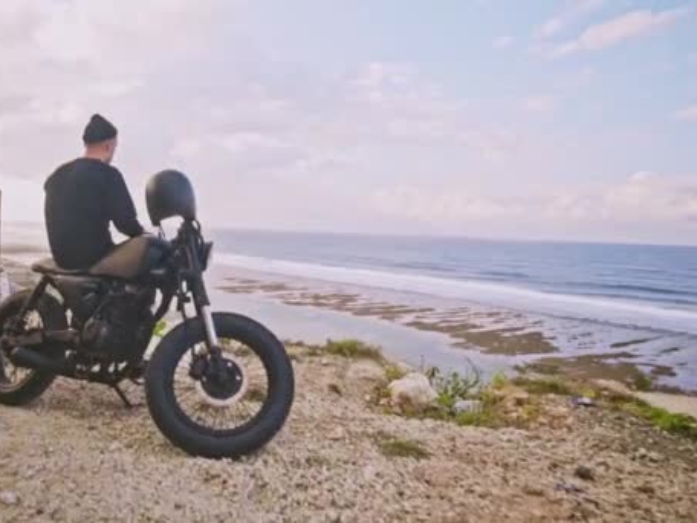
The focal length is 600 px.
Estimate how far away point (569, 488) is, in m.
4.107
